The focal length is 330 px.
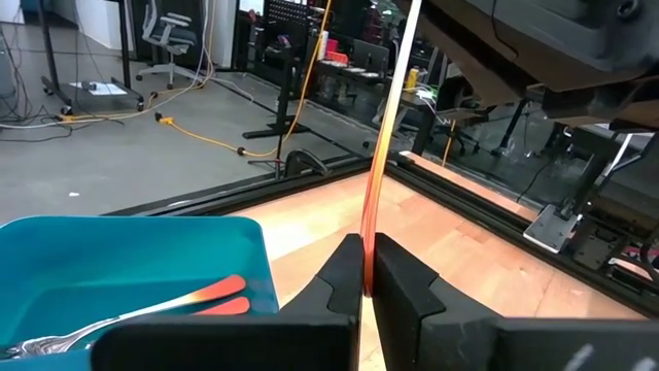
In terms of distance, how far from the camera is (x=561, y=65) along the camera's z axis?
0.109 m

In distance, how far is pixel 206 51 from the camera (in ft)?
14.227

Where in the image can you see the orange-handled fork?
(380, 166)

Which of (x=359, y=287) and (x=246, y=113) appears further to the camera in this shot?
(x=246, y=113)

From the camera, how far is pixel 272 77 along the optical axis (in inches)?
188.99

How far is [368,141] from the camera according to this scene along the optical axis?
3.438 metres

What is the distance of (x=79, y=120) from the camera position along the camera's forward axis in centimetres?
254.8

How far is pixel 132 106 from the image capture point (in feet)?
9.861

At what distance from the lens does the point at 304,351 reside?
0.118ft

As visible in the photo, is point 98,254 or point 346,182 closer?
point 98,254

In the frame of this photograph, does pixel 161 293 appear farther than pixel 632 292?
No

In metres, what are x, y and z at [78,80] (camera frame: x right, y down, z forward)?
(-2.352, -1.000, 3.051)

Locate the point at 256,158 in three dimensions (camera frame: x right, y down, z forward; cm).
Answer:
(-59.8, -24.3, 263.3)

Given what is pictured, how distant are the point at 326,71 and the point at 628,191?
79.78 inches

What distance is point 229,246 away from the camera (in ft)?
1.028

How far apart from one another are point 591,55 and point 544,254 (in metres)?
0.461

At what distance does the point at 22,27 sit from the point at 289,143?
344.0 cm

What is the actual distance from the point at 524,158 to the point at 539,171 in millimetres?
354
